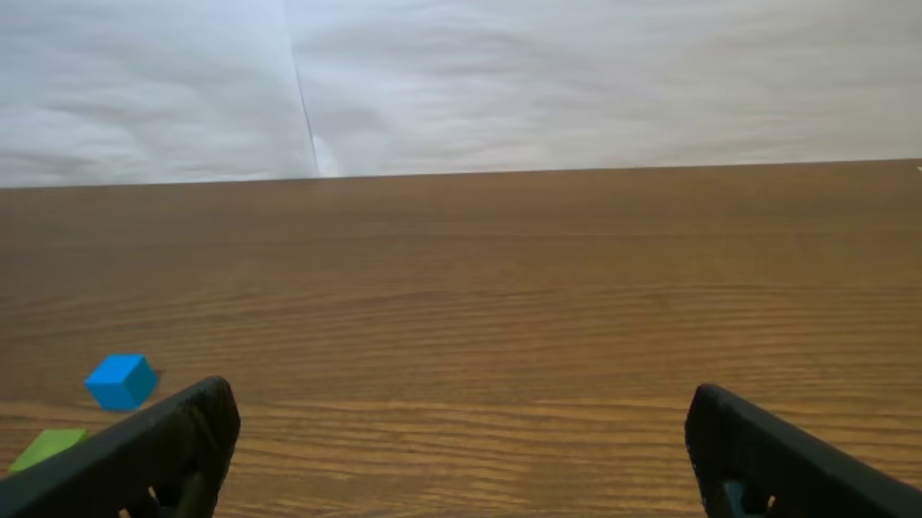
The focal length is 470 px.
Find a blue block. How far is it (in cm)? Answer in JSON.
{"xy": [120, 383], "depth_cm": 30.9}
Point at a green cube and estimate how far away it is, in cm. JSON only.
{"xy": [52, 441], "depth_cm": 26.8}
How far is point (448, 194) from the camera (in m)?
0.58
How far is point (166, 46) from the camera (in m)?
0.56
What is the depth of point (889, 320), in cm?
35.6
